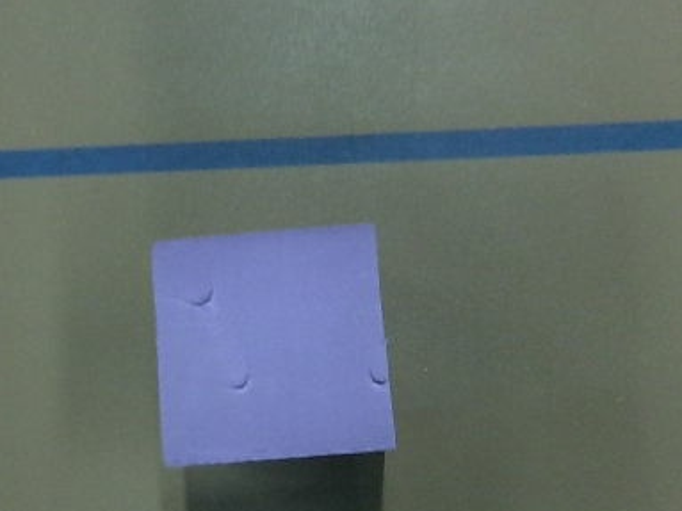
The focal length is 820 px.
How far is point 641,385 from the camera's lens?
27.3 cm

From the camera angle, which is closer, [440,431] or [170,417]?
[170,417]

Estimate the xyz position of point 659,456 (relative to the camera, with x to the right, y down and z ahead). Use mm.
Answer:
(103, 66, 269)

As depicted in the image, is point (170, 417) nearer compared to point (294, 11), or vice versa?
point (170, 417)

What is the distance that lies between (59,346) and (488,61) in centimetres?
17.8

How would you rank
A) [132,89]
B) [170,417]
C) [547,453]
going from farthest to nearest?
[132,89], [547,453], [170,417]

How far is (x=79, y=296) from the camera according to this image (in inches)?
10.94

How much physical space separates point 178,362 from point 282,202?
3.43 inches

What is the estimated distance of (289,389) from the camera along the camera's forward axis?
21.3cm

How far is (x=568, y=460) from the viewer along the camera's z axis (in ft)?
0.881

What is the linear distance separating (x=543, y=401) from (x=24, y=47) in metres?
0.219

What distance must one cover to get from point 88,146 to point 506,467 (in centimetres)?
18.0

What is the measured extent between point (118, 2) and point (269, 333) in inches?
5.92

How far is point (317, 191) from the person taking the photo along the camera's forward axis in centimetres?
28.5

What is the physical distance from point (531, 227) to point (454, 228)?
0.026 meters

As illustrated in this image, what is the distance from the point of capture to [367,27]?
295mm

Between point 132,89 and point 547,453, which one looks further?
point 132,89

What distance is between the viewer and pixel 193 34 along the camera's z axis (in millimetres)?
294

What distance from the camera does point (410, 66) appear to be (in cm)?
29.2

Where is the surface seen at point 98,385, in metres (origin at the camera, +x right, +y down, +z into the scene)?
(-0.082, 0.044, 0.272)

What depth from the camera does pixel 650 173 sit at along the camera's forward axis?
0.937 feet

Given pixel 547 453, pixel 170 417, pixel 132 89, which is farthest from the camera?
pixel 132 89

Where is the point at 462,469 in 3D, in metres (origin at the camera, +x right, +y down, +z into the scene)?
(0.040, 0.070, 0.268)
